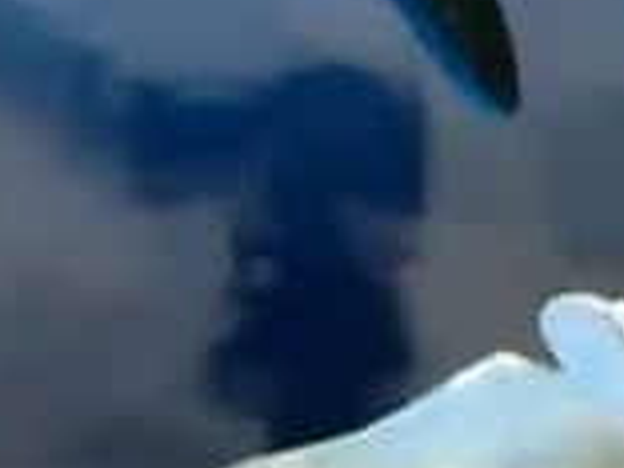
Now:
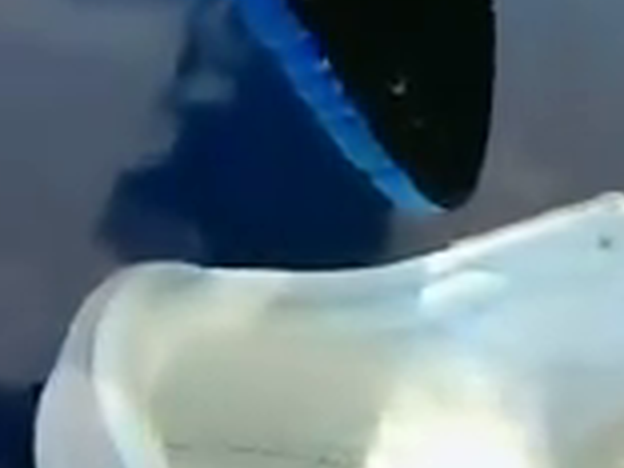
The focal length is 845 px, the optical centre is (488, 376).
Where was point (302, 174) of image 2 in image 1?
[283, 353]
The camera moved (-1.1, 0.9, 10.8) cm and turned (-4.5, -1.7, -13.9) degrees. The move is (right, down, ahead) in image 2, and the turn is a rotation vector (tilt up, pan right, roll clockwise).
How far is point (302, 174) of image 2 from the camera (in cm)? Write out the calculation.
Same point in image 1: (283, 353)
Lens distortion: too large to triangulate
Depth ≈ 30.6 cm
